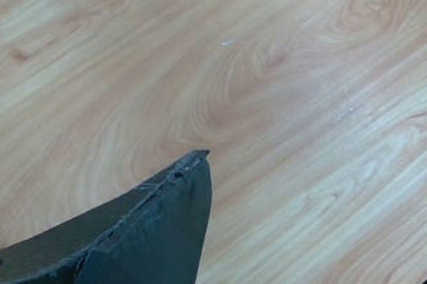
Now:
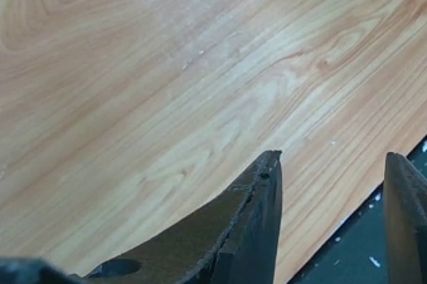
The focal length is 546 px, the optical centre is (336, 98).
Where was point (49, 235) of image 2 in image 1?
[245, 228]
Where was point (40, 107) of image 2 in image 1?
[247, 140]
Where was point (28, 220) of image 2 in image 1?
[233, 216]
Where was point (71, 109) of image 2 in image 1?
[265, 143]
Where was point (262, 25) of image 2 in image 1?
[395, 92]
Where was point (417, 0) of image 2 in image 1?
out of view
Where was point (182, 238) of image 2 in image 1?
on the gripper
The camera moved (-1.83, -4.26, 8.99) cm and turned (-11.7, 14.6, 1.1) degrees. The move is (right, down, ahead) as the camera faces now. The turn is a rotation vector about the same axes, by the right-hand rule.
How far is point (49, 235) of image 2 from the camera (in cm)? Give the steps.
Match in image 1: (245, 228)
Lens distortion: small
With the camera's turn undone = (245, 228) rotated by (11.7, -14.6, -1.1) degrees = (98, 122)
Disparity in y = 122 − 235 = -113 px
Pixels from centre = 122 − 98 = 24 px
Depth = (focal length × move down − pixels from centre × move ahead) ÷ disparity = (546 × (-4.26) − 24 × 8.99) ÷ (-113) = (-2325.96 − 215.76) ÷ (-113) = -2541.72 ÷ (-113) = 22.5 cm
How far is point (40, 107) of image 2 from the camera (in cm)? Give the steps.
Match in image 1: (247, 140)
Lens distortion: small
With the camera's turn undone = (247, 140) rotated by (11.7, -14.6, -1.1) degrees = (93, 30)
Disparity in y = 30 − 107 = -77 px
Pixels from centre = 30 − 98 = -68 px
Depth = (focal length × move down − pixels from centre × move ahead) ÷ disparity = (546 × (-4.26) − (-68) × 8.99) ÷ (-77) = (-2325.96 − (-611.32)) ÷ (-77) = -1714.64 ÷ (-77) = 22.3 cm
